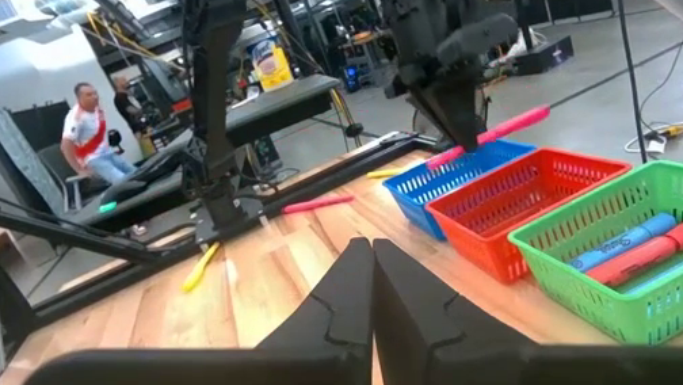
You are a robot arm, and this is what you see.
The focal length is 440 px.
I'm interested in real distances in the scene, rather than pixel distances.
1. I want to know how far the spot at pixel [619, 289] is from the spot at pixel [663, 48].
about 4295mm
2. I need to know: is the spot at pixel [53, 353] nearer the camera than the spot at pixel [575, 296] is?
no
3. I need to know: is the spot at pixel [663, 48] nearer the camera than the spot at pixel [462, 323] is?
no
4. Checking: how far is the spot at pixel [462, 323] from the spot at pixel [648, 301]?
about 250mm
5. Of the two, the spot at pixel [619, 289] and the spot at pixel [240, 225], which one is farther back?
the spot at pixel [240, 225]
